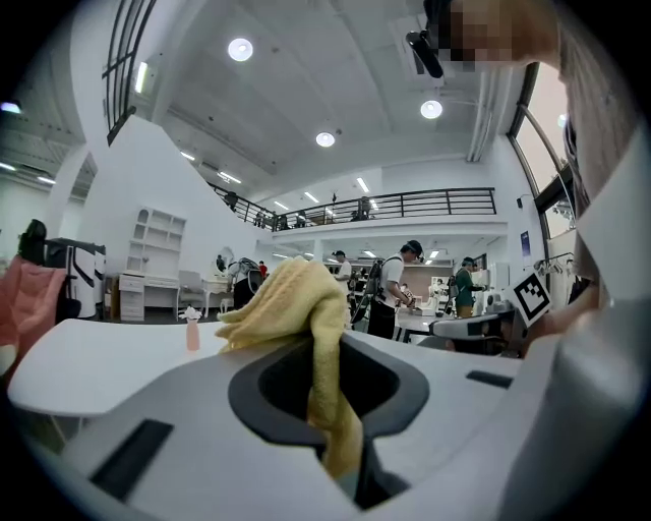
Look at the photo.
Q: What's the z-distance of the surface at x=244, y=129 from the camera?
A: 4.53 meters.
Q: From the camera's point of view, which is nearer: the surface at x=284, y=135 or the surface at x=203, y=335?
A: The surface at x=203, y=335.
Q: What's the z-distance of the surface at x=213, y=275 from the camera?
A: 3.33 meters.
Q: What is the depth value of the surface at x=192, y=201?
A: 2.75 meters.
